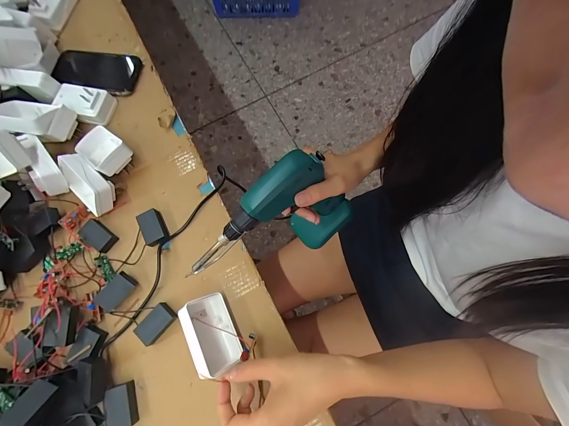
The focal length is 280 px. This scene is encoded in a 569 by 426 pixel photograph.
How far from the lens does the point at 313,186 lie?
0.304 metres

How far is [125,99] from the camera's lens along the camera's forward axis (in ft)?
1.566

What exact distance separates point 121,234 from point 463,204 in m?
0.449

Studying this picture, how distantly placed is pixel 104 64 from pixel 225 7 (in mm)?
939

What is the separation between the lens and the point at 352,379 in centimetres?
27.7

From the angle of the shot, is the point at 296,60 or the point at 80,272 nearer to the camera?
the point at 80,272

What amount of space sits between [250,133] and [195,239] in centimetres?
95.1

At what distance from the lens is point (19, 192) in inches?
15.21

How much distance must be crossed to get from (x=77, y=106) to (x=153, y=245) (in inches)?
10.30

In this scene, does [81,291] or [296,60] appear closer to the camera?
[81,291]

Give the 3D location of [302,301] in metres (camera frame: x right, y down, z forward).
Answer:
(0.035, 0.174, 0.540)

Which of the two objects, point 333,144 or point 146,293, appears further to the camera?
point 333,144

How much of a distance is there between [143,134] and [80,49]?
0.218 m

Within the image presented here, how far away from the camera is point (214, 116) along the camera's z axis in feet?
4.287

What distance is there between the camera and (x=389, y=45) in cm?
130.1

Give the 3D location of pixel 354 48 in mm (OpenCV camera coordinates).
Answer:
(329, -775, 1305)

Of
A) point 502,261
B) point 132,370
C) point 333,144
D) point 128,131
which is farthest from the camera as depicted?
point 333,144

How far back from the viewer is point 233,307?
0.377 m

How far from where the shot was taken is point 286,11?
1.253m

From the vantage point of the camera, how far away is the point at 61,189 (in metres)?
0.422

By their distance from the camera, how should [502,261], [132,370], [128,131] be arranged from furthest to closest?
[128,131] → [132,370] → [502,261]

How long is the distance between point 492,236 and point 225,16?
1498 millimetres

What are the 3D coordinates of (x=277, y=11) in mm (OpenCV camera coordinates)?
(-33, -902, 1238)
